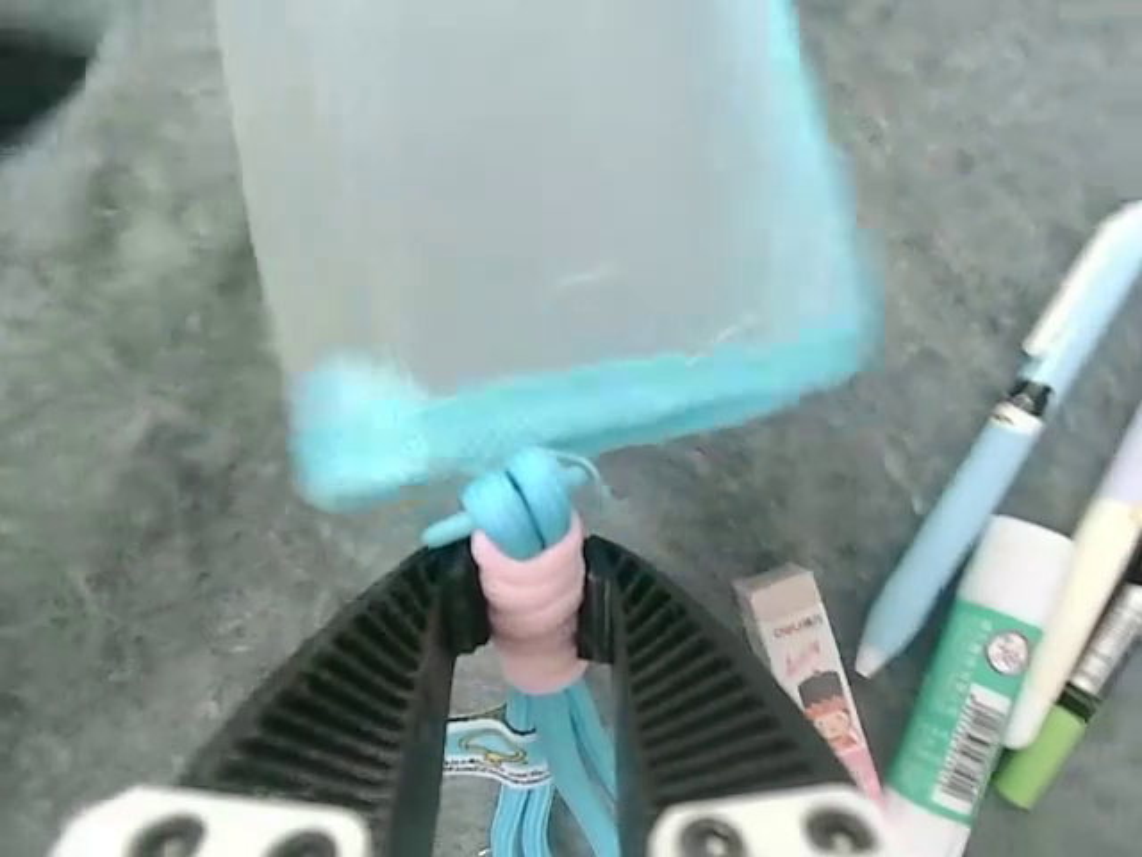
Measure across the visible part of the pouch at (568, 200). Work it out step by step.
Actual size ≈ 15.2 cm
Endpoints: (256, 258), (836, 152)
Size in the image = √((836 − 256)² + (258 − 152)²) = 590 px
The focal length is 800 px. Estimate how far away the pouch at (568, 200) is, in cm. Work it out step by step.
Distance from the camera = focal length × actual size / size in the image = 800 × 15.2 / 590 = 20.6 cm
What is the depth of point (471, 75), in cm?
20.5
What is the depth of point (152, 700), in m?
0.187
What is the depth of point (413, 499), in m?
0.194
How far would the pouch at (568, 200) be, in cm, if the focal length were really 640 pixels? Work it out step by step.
Distance from the camera = focal length × actual size / size in the image = 640 × 15.2 / 590 = 16.5 cm
